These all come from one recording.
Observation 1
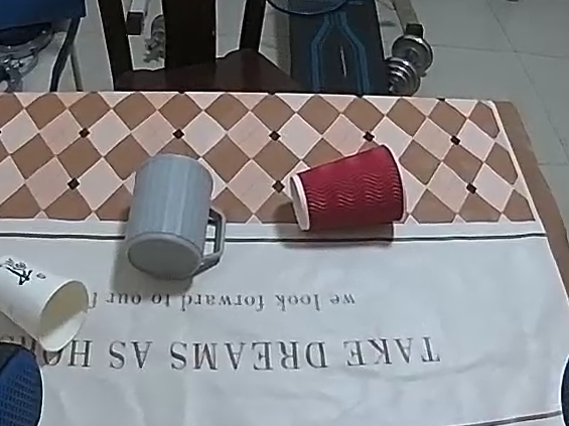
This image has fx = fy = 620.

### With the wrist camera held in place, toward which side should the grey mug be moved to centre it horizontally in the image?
Right.

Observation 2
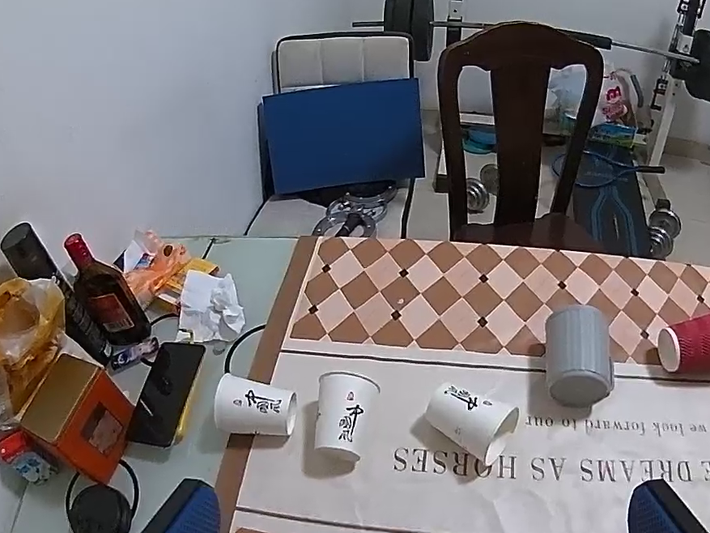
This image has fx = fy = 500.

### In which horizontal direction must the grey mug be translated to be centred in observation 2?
Left.

